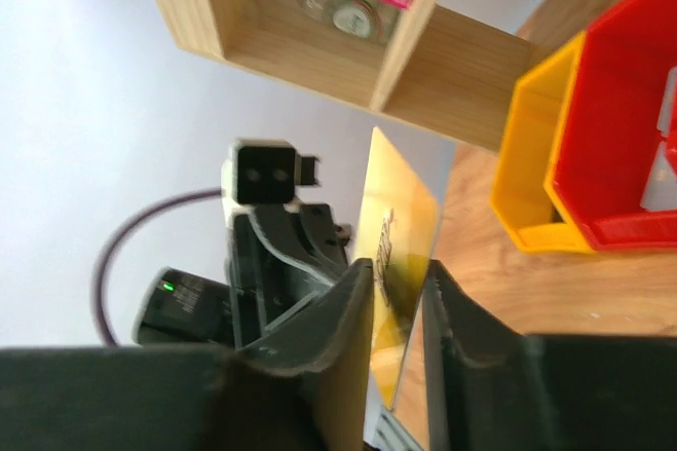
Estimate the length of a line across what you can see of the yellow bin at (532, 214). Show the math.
Actual size ≈ 18.1 cm
Edge pixels: (535, 68), (542, 251)
Apparent size = √((542 − 535)² + (251 − 68)²) = 183 px
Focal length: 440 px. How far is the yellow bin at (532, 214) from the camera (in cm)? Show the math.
Distance = focal length × actual size / apparent size = 440 × 18.1 / 183 = 43.5 cm
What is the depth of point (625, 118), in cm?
34.7
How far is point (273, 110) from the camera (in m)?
0.911
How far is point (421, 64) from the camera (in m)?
0.639
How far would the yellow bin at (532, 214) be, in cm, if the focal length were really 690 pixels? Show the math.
Distance = focal length × actual size / apparent size = 690 × 18.1 / 183 = 68.2 cm
